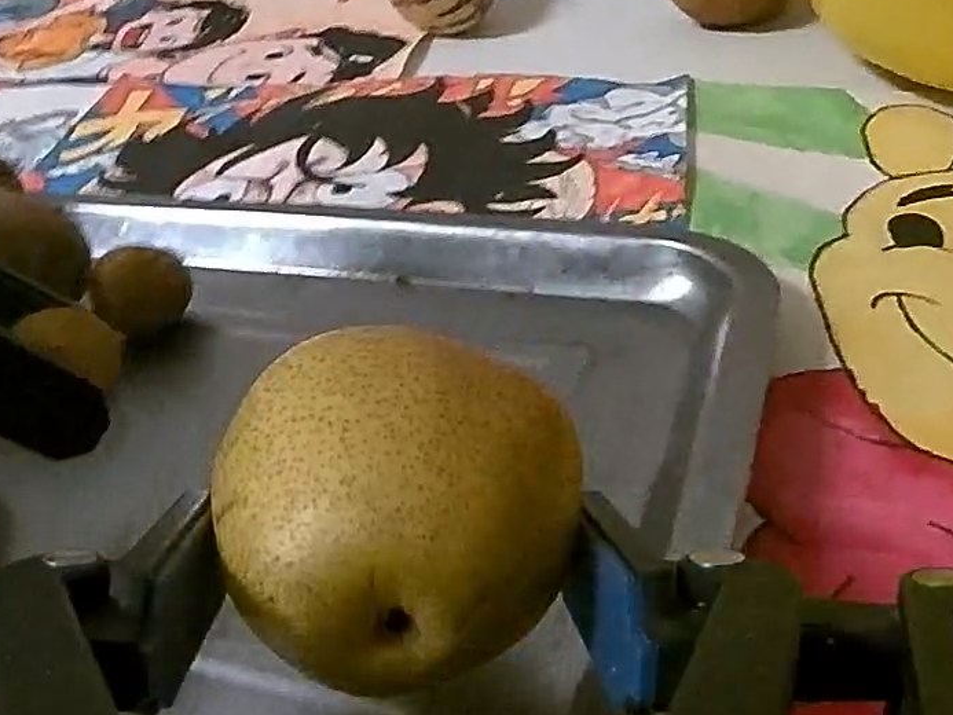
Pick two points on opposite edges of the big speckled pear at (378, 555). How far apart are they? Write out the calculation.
Physical span ≈ 4.8 cm
Opposite edges: (340, 690), (441, 336)
Apparent span = √((441 - 340)² + (690 - 336)²) = 368 px
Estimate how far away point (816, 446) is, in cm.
22.4
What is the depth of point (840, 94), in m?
0.389
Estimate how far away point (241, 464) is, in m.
0.129
